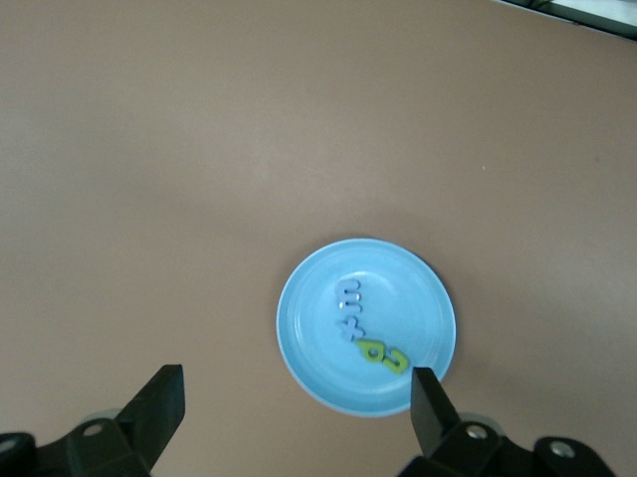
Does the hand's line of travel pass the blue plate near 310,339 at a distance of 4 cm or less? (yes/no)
no
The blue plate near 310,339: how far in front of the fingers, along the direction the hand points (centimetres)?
About 28.8 cm, forward only.
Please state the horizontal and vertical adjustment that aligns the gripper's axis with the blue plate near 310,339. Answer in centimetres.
Go 0.4 cm left and 7.8 cm down.
